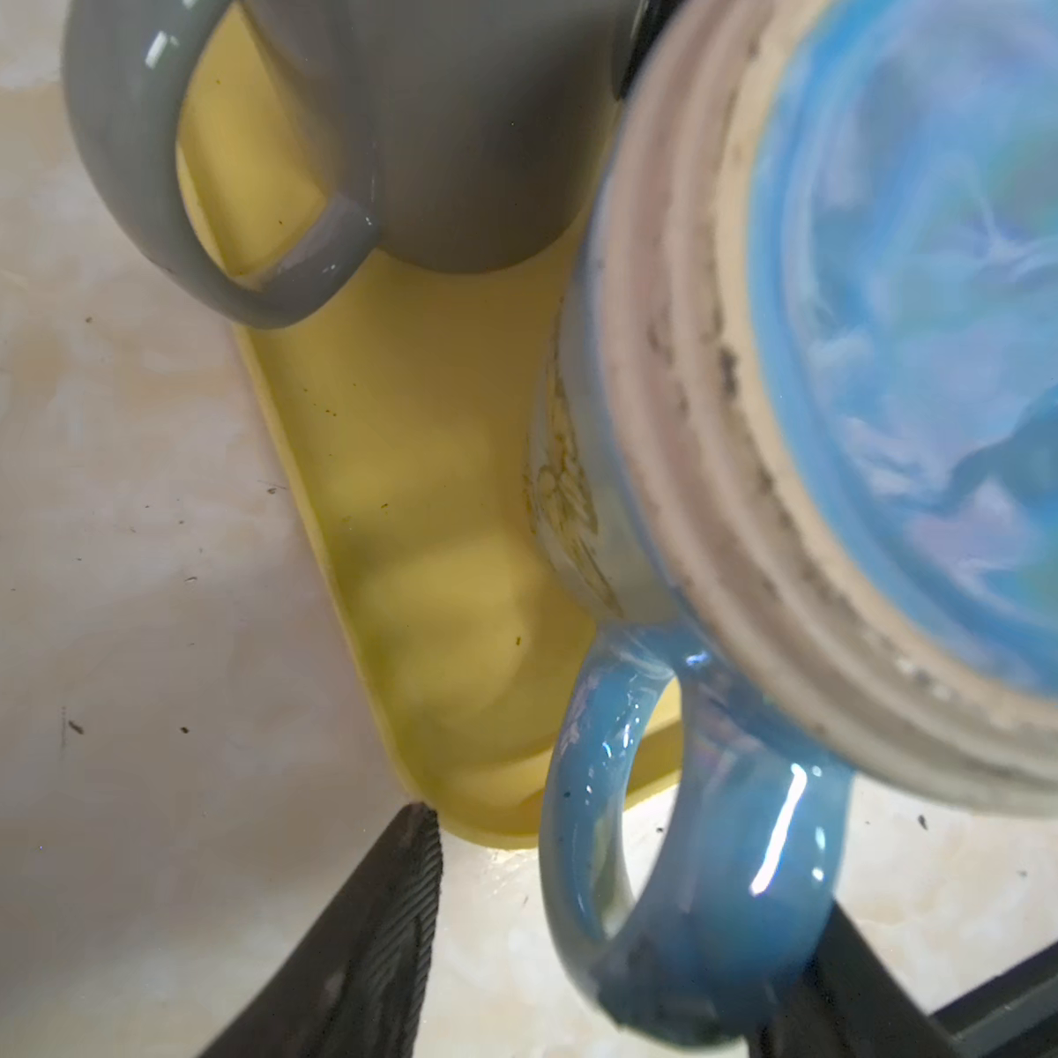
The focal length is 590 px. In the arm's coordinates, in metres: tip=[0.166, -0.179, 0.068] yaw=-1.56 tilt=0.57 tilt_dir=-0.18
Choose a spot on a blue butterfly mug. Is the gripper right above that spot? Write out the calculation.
Blue butterfly mug: pixel (1046, 367)
Going straight down, the gripper lands at: (541, 740)
Offset right in the image ~ 0.036 m
Offset up in the image ~ 0.058 m
Image right, in the arm's axes = (cos(yaw), sin(yaw)) = (cos(-1.56), sin(-1.56)) = (0.011, -1.000)
Image up, in the arm's axes = (-sin(yaw), cos(yaw)) = (1.000, 0.011)
Move = offset right * image right + offset up * image up = 0.036 * (0.011, -1.000) + 0.058 * (1.000, 0.011) = (0.058, -0.035) m
Goal = tip + move = (0.166, -0.179) + (0.058, -0.035) = (0.224, -0.214) m
Length of the move = sqrt(0.058**2 + (-0.035)**2) = 0.068 m
Lined up (within 0.02 m)? 0.068 >= 0.02, so no
